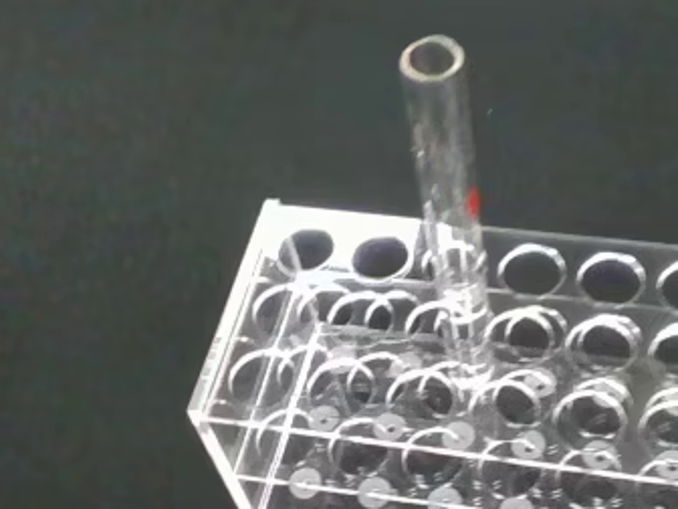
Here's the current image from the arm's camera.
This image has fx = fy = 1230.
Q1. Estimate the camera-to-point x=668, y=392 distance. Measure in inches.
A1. 14.6 inches.

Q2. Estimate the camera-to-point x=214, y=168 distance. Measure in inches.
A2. 20.3 inches.

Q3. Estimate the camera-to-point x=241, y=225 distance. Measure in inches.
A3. 19.4 inches.

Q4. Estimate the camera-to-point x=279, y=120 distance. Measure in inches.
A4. 20.7 inches.

